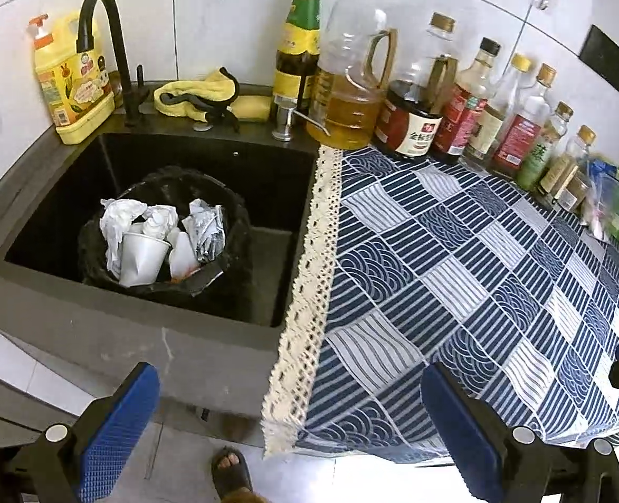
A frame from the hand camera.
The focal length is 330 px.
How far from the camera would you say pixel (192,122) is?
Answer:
0.519 m
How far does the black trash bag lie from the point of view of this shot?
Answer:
0.517 m
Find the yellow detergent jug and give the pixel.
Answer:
(72,81)
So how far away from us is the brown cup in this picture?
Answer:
not in the image
